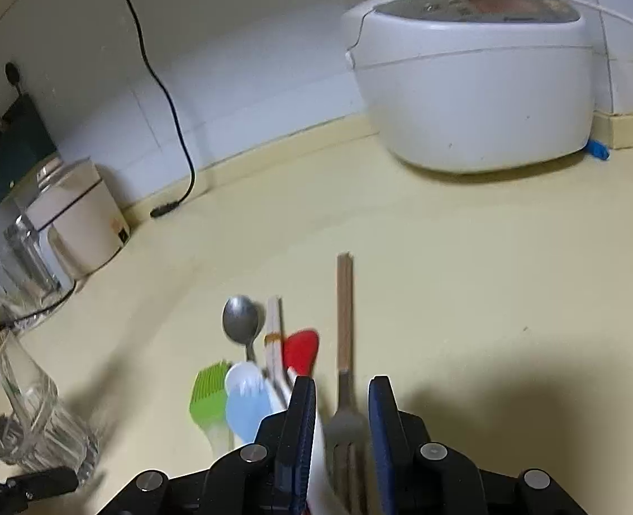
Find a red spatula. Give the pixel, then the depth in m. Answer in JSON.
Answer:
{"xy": [301, 346], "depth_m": 0.209}

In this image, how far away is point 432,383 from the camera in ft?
0.523

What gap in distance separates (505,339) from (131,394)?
27.5 cm

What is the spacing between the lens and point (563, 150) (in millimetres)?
257

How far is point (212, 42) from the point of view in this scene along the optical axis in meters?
0.496

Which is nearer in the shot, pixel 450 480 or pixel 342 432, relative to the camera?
pixel 450 480

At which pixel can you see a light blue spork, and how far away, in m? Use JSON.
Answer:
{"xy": [246, 405], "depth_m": 0.167}

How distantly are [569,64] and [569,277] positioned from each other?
0.191 meters

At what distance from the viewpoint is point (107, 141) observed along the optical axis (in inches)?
22.77

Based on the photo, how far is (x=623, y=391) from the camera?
0.106m

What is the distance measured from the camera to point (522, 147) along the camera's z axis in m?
0.258

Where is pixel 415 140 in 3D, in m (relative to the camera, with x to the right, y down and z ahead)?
(0.093, -0.114, 0.307)

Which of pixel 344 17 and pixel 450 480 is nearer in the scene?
pixel 450 480

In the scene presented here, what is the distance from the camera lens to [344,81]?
1.780ft

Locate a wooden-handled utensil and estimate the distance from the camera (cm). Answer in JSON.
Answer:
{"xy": [344, 311], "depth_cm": 22.9}

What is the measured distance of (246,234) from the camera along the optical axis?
1.325 ft

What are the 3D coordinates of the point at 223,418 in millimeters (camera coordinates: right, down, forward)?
(-54, 89, 174)

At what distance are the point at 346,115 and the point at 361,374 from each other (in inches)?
20.01

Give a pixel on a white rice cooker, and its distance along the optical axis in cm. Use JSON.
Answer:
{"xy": [475, 87], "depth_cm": 23.0}

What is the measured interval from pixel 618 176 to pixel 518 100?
14.8cm

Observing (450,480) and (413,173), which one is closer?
(450,480)

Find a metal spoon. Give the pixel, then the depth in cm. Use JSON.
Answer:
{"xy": [241, 319], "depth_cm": 24.2}

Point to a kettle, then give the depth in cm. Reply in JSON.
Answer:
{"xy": [79, 221], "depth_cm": 50.3}
